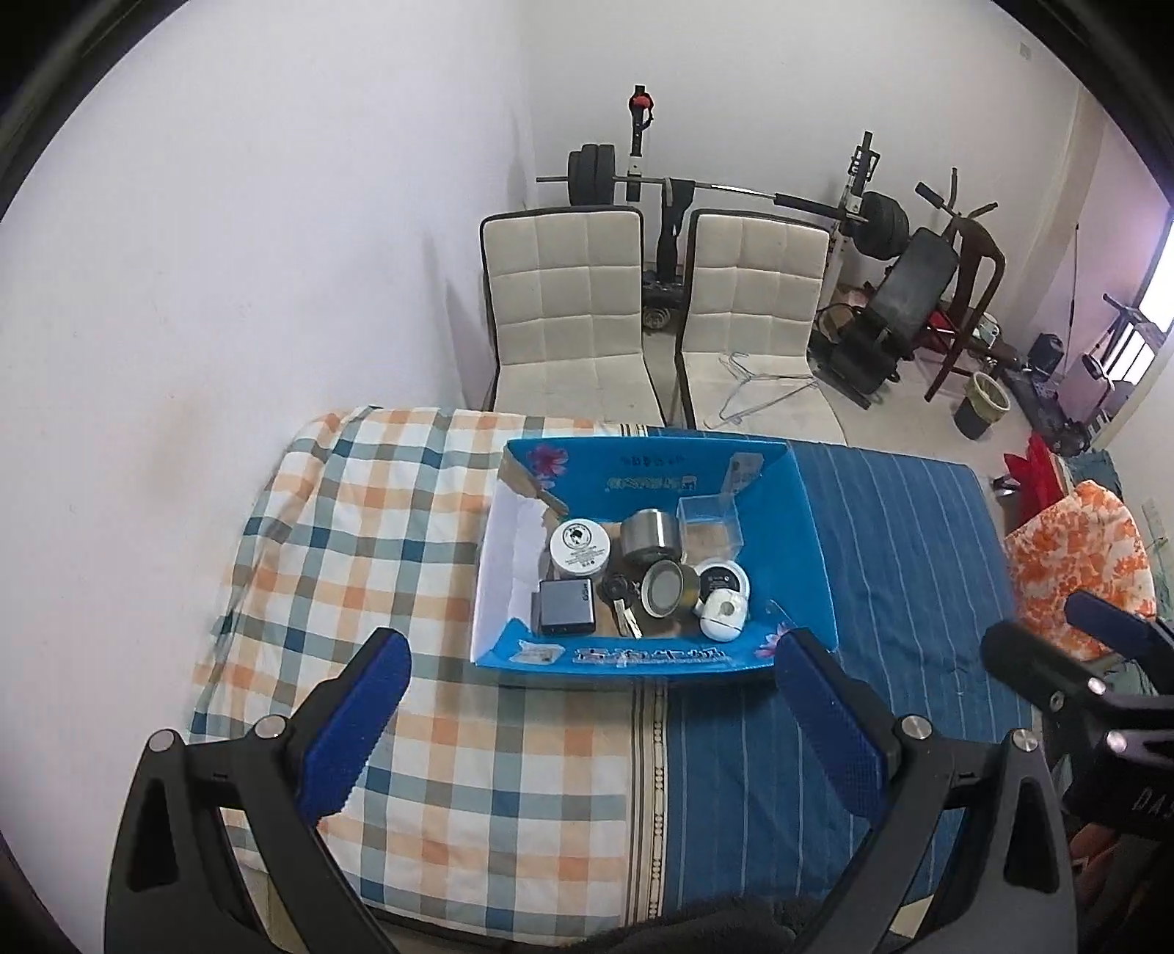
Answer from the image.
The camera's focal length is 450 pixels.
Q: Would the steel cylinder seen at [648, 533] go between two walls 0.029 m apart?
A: No.
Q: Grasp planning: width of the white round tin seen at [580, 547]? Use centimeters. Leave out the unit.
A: 6.5
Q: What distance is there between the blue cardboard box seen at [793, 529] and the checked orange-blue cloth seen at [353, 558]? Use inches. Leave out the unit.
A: 20.8
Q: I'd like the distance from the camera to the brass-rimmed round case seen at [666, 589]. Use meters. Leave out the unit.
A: 0.467
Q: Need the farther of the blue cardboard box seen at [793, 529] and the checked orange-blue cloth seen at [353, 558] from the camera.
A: checked orange-blue cloth
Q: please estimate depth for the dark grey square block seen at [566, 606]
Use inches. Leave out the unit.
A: 18.1
